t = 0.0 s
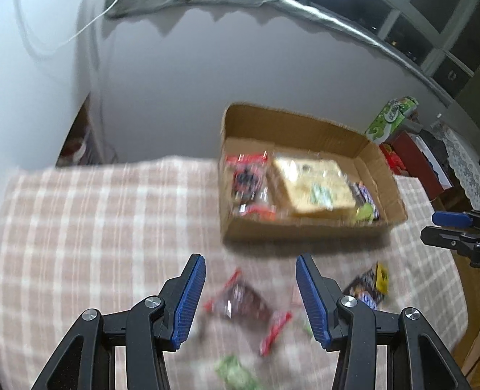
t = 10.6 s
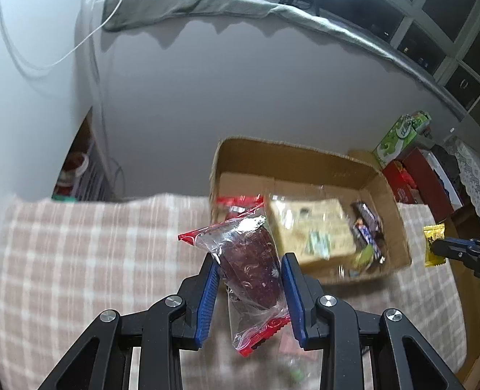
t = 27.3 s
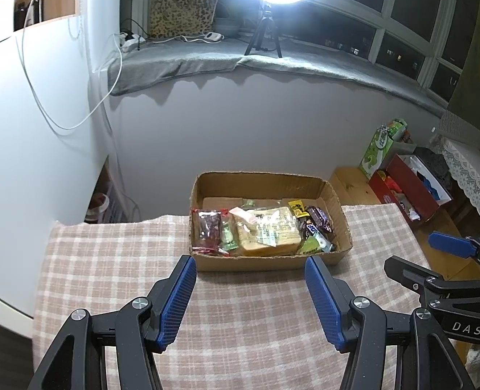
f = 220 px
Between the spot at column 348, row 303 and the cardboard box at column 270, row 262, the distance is 0.243 m.
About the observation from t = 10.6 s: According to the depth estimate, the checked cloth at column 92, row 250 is 0.212 m from the camera.
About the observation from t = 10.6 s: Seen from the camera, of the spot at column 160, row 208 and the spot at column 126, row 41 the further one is the spot at column 126, row 41.
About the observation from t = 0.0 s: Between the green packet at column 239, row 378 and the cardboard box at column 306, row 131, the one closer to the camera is the green packet.
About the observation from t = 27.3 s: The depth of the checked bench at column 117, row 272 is 0.319 m.
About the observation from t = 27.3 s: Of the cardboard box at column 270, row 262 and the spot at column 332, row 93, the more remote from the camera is the spot at column 332, row 93.
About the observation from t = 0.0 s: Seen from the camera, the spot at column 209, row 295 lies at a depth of 0.205 m.
